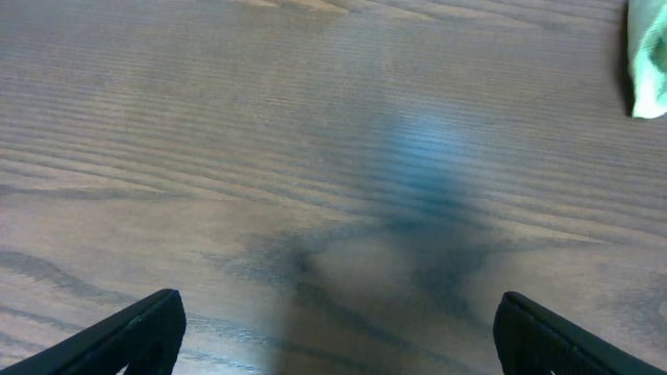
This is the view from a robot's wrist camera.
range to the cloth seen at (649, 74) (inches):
9
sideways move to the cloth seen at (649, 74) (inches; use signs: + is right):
9
